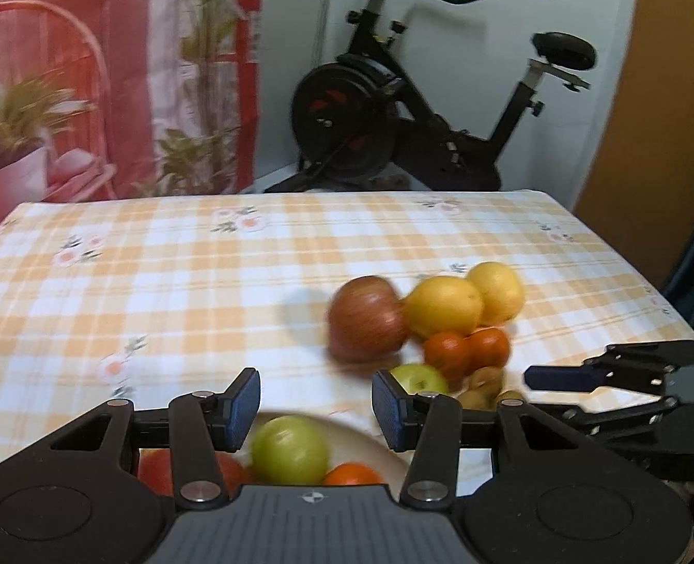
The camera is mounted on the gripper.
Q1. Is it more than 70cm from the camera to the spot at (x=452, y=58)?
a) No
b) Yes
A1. b)

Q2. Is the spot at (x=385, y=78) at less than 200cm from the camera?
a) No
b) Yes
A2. b)

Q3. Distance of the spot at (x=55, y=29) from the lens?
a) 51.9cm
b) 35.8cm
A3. b)

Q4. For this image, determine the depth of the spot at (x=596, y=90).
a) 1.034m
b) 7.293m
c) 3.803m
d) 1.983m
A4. a)

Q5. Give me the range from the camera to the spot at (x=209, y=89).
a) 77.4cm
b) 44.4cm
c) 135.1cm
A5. a)

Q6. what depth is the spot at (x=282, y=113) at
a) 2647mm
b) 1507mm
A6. b)

